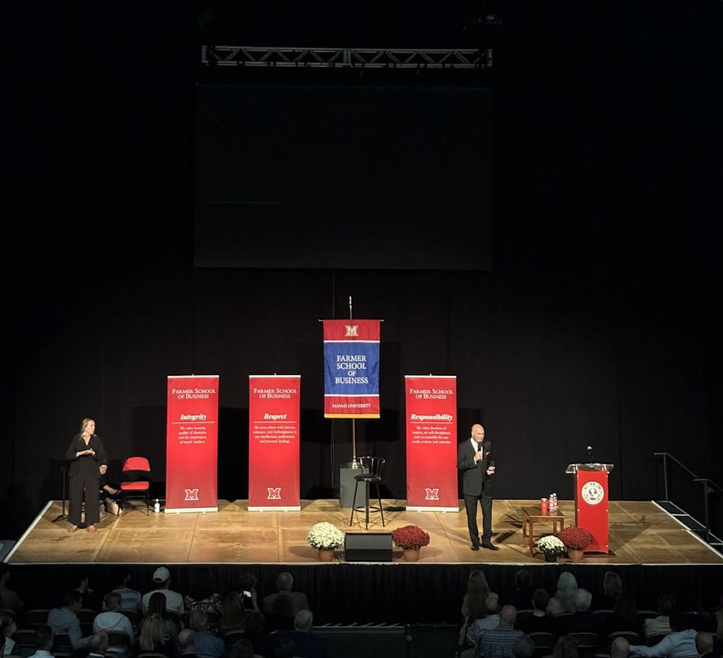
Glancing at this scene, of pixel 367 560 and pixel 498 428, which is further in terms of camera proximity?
pixel 498 428

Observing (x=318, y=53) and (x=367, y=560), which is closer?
(x=367, y=560)

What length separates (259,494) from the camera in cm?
1266

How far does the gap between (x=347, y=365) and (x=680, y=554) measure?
14.3 feet

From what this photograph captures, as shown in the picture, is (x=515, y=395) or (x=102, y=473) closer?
(x=102, y=473)

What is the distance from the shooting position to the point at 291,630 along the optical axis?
7340mm

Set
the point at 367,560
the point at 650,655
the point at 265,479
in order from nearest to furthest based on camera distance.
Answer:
1. the point at 650,655
2. the point at 367,560
3. the point at 265,479

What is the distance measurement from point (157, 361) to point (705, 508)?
22.8 ft

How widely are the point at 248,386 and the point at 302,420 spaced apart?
846mm

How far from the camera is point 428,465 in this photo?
1272 cm

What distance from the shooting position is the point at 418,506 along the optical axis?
12.8 meters

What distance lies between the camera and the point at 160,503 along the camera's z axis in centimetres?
1300

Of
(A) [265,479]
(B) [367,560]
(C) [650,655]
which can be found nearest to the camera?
(C) [650,655]

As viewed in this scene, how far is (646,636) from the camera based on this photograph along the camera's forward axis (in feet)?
25.3

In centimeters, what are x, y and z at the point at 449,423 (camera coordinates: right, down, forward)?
(108, 115, 1272)

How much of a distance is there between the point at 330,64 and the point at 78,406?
5.40 metres

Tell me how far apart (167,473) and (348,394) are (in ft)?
7.74

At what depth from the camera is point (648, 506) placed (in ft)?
44.0

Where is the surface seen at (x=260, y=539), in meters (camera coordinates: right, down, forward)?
(-1.10, 2.29, 11.30)

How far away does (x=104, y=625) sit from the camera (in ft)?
24.9

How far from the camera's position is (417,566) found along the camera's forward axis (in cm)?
1036

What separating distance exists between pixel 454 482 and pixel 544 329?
2.49 meters

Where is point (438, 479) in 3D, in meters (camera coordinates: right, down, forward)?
(0.94, 1.84, 12.73)
